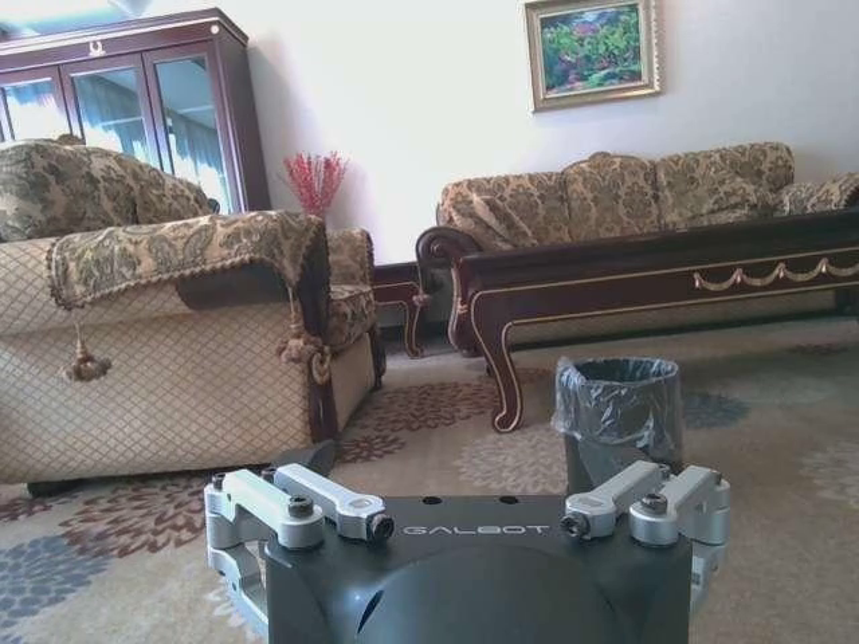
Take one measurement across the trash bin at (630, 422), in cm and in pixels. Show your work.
True size ~ 22.4 cm
Endpoints: (553, 426), (681, 420)
Apparent size = sqrt((681 - 553)**2 + (426 - 420)**2) = 128 px
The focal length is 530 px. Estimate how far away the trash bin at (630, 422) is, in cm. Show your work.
Distance from the camera = focal length * true size / apparent size = 530 * 22.4 / 128 = 92.8 cm
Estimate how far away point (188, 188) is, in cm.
202.7
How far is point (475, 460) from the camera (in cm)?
133.8
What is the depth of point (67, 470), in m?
1.39
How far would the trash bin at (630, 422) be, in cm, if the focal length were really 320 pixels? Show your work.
Distance from the camera = focal length * true size / apparent size = 320 * 22.4 / 128 = 56.0 cm
